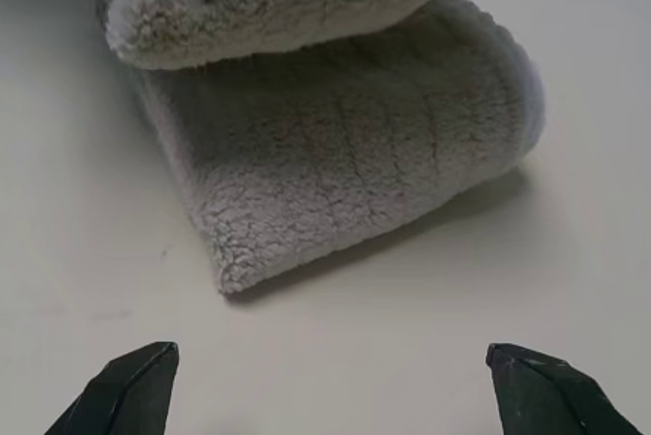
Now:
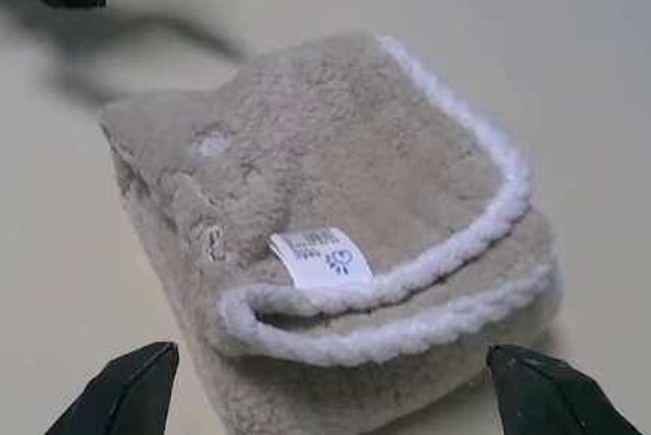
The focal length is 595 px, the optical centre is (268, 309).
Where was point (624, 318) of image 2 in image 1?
[599, 165]
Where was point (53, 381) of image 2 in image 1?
[32, 198]
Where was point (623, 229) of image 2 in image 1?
[608, 83]
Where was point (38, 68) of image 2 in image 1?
out of view
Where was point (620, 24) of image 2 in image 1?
out of view
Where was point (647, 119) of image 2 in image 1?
out of view
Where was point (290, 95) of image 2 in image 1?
out of view
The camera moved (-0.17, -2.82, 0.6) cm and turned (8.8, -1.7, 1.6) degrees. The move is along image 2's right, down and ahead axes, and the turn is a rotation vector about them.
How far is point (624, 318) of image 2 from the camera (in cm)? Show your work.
In image 1: (599, 165)
Lens distortion: small
Corrected for the turn = (599, 165) rotated by (-8.8, 1.7, -1.6) degrees = (611, 248)
Disparity in y = 248 - 318 = -70 px
Pixels from centre = 248 - 309 = -61 px
Depth = (focal length · move down - pixels from centre · move ahead) / disparity = (595 · (-2.82) - (-61) · 0.6) / (-70) = (-1677.9 - (-36.6)) / (-70) = -1641.3 / (-70) = 23.4 cm
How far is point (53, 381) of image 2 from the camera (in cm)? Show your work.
In image 1: (32, 198)
Lens distortion: small
Corrected for the turn = (32, 198) rotated by (-8.8, 1.7, -1.6) degrees = (54, 298)
Disparity in y = 298 - 381 = -83 px
Pixels from centre = 298 - 309 = -11 px
Depth = (focal length · move down - pixels from centre · move ahead) / disparity = (595 · (-2.82) - (-11) · 0.6) / (-83) = (-1677.9 - (-6.6)) / (-83) = -1671.3 / (-83) = 20.1 cm
